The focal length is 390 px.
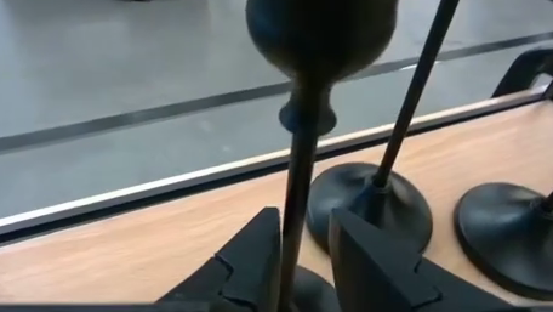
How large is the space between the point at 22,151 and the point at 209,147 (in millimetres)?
679

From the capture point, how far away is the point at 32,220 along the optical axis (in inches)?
9.02

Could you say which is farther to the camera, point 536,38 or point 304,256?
point 536,38

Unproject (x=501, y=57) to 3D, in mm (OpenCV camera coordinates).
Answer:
(1139, -498, 1991)

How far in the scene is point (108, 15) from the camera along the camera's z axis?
2.106 metres

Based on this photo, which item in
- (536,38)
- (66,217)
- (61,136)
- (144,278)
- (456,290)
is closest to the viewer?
(456,290)

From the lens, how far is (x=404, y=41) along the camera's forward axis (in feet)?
6.861

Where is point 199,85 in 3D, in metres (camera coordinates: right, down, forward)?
(-0.341, -0.311, 1.729)

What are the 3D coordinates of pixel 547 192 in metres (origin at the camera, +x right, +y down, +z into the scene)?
(0.166, 0.022, 0.241)

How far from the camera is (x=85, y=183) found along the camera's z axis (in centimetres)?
132.3

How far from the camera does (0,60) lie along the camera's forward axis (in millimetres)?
1794

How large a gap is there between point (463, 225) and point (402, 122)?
0.270 ft

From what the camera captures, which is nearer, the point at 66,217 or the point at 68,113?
the point at 66,217

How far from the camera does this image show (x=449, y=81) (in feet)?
5.992

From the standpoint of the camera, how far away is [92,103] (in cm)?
160.9

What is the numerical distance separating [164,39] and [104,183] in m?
0.942

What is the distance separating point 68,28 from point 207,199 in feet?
7.131

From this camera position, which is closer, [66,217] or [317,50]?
[317,50]

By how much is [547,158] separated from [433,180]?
3.45 inches

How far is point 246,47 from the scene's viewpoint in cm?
196.5

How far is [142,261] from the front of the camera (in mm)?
191

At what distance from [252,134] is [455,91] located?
3.129 feet

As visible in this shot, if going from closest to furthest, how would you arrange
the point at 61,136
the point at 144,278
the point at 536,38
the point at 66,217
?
the point at 144,278, the point at 66,217, the point at 61,136, the point at 536,38
